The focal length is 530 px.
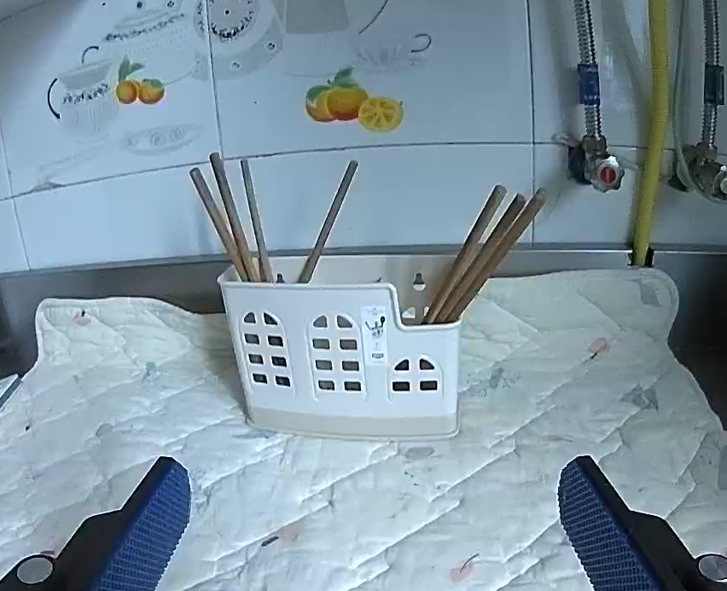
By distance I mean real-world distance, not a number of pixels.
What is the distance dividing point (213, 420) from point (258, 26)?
1.325 feet

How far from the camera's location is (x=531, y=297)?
530 millimetres

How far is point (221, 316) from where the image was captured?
22.13 inches

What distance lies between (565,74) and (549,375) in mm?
310

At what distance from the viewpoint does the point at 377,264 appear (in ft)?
1.48

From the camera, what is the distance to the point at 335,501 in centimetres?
37.3

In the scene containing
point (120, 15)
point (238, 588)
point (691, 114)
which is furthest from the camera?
point (120, 15)

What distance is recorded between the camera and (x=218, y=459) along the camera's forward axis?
0.42m

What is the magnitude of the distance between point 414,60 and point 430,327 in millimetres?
279

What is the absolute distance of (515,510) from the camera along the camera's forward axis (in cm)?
34.3

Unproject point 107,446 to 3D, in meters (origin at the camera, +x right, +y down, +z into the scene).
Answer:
(-0.246, 0.141, 0.445)

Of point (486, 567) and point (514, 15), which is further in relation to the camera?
point (514, 15)

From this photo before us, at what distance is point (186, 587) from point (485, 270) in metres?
0.30

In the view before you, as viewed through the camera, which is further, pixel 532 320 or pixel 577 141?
pixel 532 320

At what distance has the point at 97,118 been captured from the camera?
0.55 metres

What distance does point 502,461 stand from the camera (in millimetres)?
395

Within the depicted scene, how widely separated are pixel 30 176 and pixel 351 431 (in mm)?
535

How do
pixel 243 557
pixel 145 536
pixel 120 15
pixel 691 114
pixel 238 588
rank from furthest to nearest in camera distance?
pixel 120 15 > pixel 691 114 > pixel 243 557 > pixel 238 588 > pixel 145 536

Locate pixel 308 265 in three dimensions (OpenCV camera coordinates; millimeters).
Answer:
(-47, -26, 451)

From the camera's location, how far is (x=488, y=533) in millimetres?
327

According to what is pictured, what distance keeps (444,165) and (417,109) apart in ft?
0.21

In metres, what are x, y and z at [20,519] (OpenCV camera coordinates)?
(-0.294, 0.186, 0.347)

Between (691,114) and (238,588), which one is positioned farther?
(691,114)
